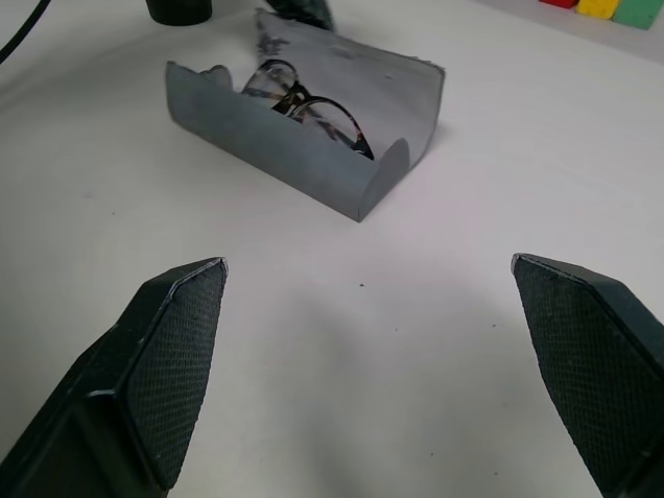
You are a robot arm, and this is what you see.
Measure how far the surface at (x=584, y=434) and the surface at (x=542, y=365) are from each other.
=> Roughly 1.7 cm.
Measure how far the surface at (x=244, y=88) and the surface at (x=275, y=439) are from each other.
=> Roughly 25.8 cm.
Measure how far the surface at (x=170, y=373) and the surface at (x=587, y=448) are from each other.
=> Roughly 7.4 cm.
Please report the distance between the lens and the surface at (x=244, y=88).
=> Depth: 31.3 cm.
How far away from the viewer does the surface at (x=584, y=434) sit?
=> 7.3 cm from the camera.
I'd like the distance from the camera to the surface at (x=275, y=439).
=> About 14.8 cm from the camera.
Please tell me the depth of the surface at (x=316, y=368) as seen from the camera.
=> The depth is 16.7 cm.
